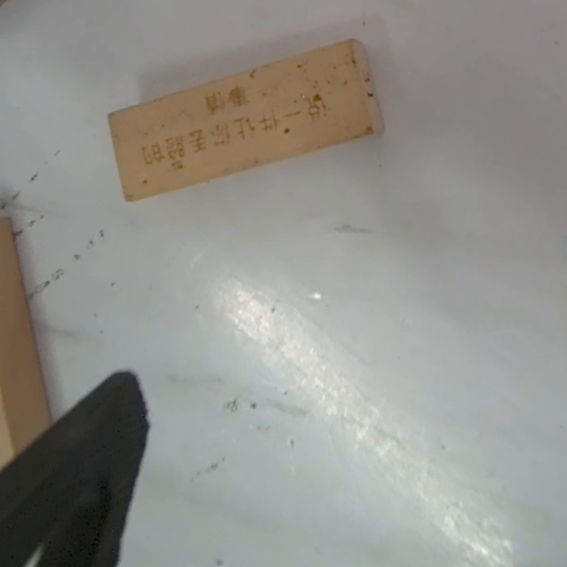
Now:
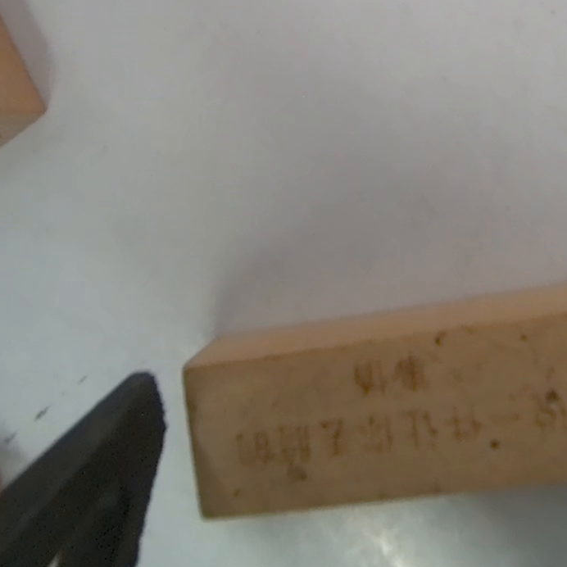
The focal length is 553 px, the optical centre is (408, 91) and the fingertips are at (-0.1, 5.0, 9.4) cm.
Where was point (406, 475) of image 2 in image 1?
[239, 156]
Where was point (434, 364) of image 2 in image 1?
[250, 89]
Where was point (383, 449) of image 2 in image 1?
[224, 143]
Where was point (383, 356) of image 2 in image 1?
[221, 89]
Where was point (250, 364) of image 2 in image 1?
[146, 105]
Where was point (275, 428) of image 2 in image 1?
[163, 140]
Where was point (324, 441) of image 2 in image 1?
[191, 143]
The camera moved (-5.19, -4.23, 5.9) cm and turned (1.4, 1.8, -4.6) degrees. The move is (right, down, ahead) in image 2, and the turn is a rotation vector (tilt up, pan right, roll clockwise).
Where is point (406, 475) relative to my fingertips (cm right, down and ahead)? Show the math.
In image 1: (239, 156)
Lens distortion: small
Without the rotation = (239, 156) rotated by (-1.4, -1.8, 4.6) degrees = (214, 156)
Shift in y = 156 − 475 = -319 px
Pixels from centre = 156 − 91 = 65 px
Depth = (focal length × move down − pixels from centre × move ahead) ÷ shift = (553 × (-4.23) − 65 × 5.9) ÷ (-319) = (-2339.19 − 383.5) ÷ (-319) = -2722.69 ÷ (-319) = 8.5 cm
Right of the camera ≈ 0.0 cm
Down from the camera ≈ 5.6 cm
From the fingertips = (right, down, depth) − fingertips = (0.0, 5.6, 8.5) − (-0.1, 5.0, 9.4) = (0.1, 0.6, -0.9) cm
Would closing now pinch that exact spot? yes
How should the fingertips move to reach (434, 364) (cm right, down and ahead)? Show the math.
In image 1: (250, 89)
Lens distortion: small
Without the rotation = (250, 89) rotated by (-1.4, -1.8, 4.6) degrees = (231, 89)
Shift in y = 89 − 364 = -275 px
Pixels from centre = 89 − 91 = -2 px
Depth = (focal length × move down − pixels from centre × move ahead) ÷ shift = (553 × (-4.23) − (-2) × 5.9) ÷ (-275) = (-2339.19 − (-11.8)) ÷ (-275) = -2327.39 ÷ (-275) = 8.5 cm
Right of the camera ≈ 0.4 cm
Down from the camera ≈ 3.9 cm
From the fingertips = (right, down, depth) − fingertips = (0.4, 3.9, 8.5) − (-0.1, 5.0, 9.4) = (0.5, -1.1, -0.9) cm
Would closing now pinch that exact spot? maybe
